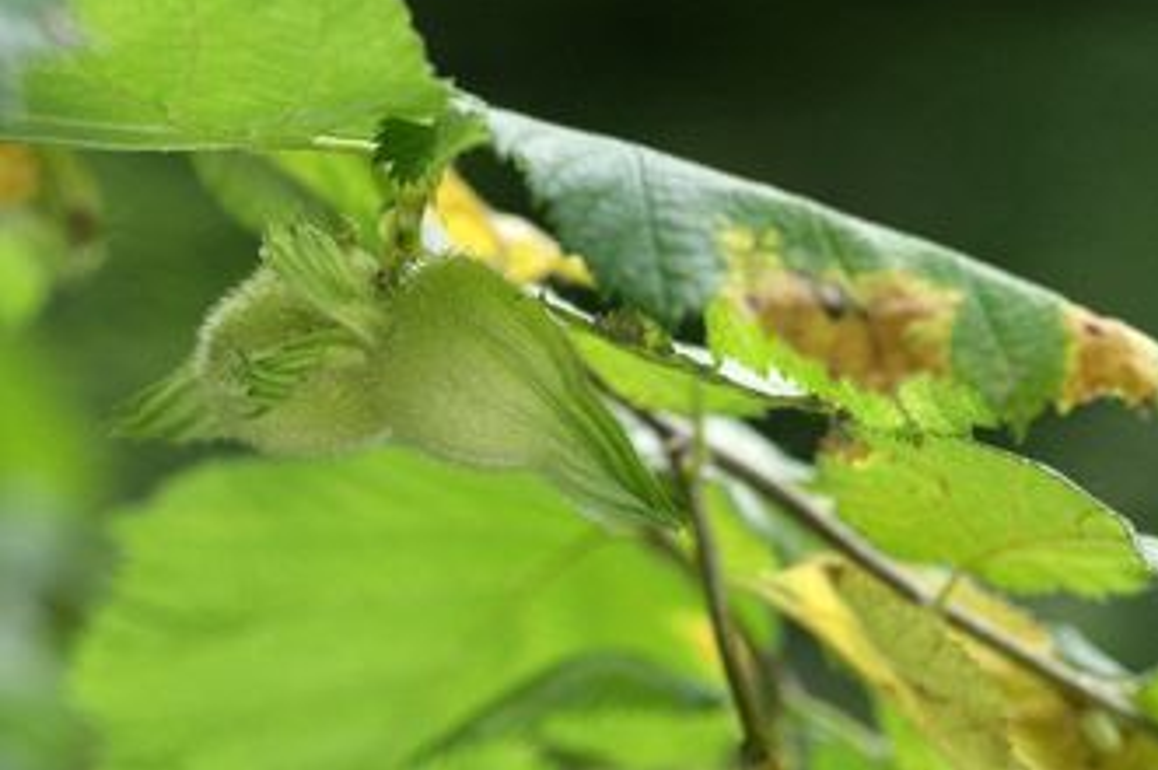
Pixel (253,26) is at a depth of 39.9 cm.
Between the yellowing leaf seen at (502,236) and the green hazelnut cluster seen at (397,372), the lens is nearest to the green hazelnut cluster.
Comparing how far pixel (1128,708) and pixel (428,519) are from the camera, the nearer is pixel (1128,708).
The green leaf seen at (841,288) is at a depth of 42.9 cm.
